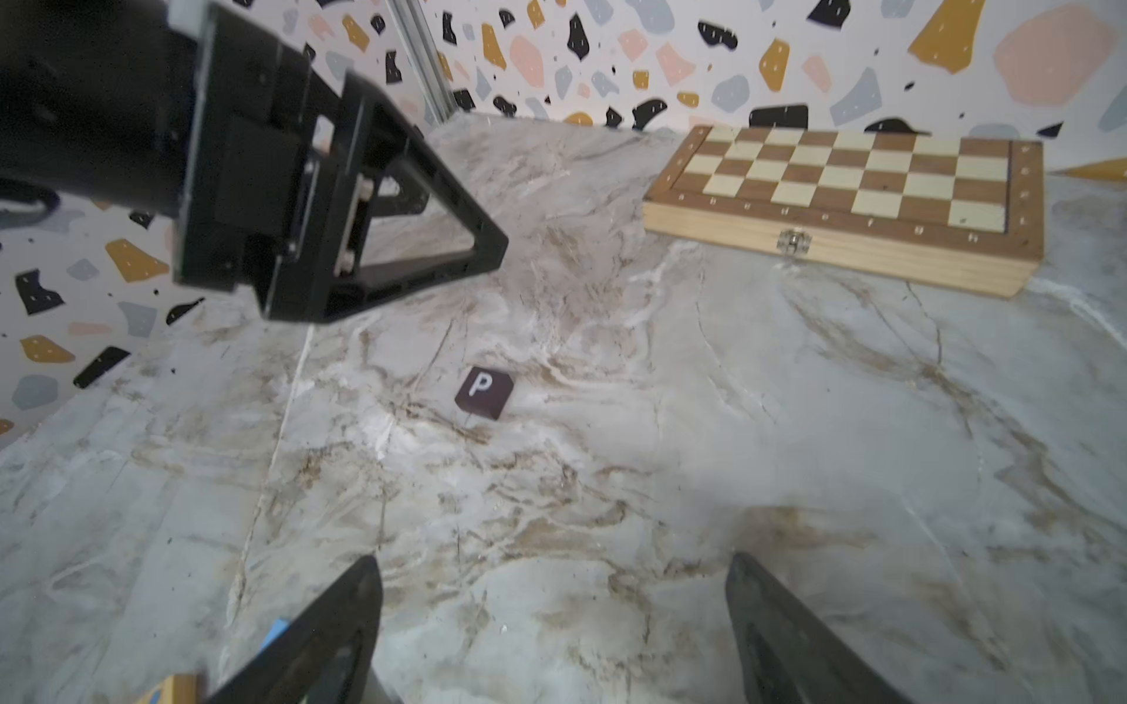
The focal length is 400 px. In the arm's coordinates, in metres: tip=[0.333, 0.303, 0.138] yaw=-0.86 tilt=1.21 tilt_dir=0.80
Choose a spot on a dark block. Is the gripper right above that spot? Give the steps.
Dark block: pixel (487, 387)
Where the gripper would land: (615, 651)
Offset right in the image ~ -0.077 m
Offset up in the image ~ 0.142 m
Image right, in the arm's axes = (cos(yaw), sin(yaw)) = (cos(-0.86), sin(-0.86)) = (0.652, -0.758)
Image up, in the arm's axes = (-sin(yaw), cos(yaw)) = (0.758, 0.652)
Move = offset right * image right + offset up * image up = -0.077 * (0.652, -0.758) + 0.142 * (0.758, 0.652) = (0.057, 0.151) m
Goal = tip + move = (0.333, 0.303) + (0.057, 0.151) = (0.390, 0.454) m
Length of the move = sqrt(0.057**2 + 0.151**2) = 0.161 m
Lined up (within 0.02 m)? 0.161 >= 0.02, so no
